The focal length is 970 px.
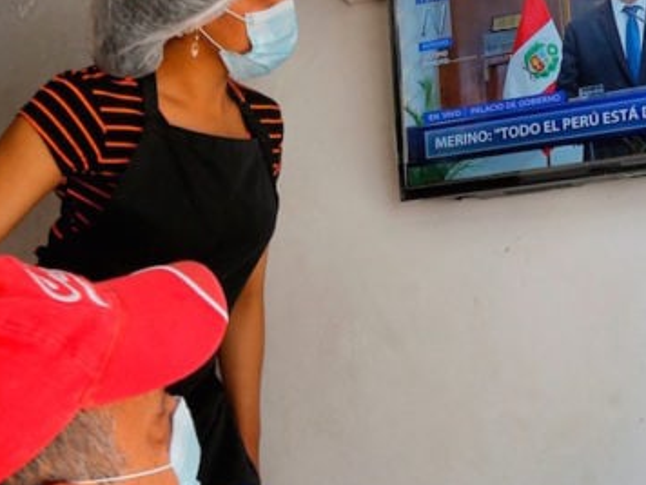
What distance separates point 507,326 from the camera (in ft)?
6.41

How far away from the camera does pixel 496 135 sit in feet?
6.19

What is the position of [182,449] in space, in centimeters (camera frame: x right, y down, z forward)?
(-15, 22, 107)

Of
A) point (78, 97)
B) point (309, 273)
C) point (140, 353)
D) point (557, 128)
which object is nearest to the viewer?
point (140, 353)

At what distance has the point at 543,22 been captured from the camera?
6.18 ft

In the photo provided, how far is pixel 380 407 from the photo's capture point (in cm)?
206

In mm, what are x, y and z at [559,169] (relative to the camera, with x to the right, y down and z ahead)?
(454, -139, 1823)

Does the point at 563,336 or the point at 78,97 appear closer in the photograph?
the point at 78,97

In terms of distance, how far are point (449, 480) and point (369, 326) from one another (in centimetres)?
37

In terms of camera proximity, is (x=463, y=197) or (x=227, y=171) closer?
(x=227, y=171)

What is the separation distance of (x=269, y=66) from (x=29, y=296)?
962 millimetres

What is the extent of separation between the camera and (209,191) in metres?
1.64

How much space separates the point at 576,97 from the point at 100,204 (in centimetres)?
89

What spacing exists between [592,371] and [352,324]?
0.54 m

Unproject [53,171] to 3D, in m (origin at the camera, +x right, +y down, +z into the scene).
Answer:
(-0.40, -0.11, 1.52)

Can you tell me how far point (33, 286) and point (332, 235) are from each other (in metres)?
1.33

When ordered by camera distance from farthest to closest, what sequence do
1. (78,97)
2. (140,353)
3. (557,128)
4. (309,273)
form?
(309,273) > (557,128) > (78,97) > (140,353)

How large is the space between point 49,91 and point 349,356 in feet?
2.89

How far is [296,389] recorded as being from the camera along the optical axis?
7.09 ft

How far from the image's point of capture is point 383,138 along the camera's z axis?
2.14 m

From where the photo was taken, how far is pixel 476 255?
200cm

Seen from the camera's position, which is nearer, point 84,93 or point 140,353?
point 140,353

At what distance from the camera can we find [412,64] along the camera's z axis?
6.57ft
